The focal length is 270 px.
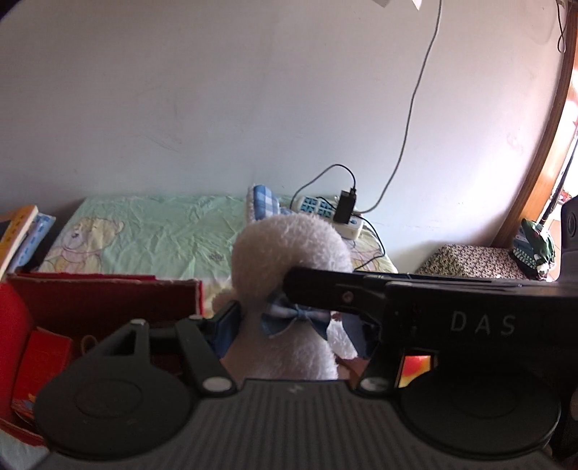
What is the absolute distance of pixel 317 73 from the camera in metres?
0.537

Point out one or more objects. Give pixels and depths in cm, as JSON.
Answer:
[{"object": "white plush rabbit", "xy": [289, 253], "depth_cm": 12.4}, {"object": "patterned stool", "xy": [469, 263], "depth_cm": 89.0}, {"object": "open red box", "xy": [100, 300], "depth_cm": 25.0}]

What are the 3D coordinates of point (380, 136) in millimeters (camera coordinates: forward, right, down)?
(674, 225, -284)

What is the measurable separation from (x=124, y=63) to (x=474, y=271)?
4.082 feet

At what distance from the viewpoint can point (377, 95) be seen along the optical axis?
598mm

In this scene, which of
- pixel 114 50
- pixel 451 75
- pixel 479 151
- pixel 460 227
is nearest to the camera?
pixel 114 50

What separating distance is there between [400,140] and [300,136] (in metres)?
0.293

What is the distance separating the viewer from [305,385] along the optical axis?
60mm

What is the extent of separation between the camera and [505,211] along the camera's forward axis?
1018 mm

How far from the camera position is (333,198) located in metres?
0.715

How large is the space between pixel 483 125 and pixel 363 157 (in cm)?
49.5

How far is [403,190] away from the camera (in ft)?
2.649

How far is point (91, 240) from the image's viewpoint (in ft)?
1.452

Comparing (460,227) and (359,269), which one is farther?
(460,227)

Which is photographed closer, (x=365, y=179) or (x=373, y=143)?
(x=373, y=143)

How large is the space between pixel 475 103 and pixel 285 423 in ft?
3.184

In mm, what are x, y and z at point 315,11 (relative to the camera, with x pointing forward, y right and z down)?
(435, 40, -508)

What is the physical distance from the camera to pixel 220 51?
0.456 meters
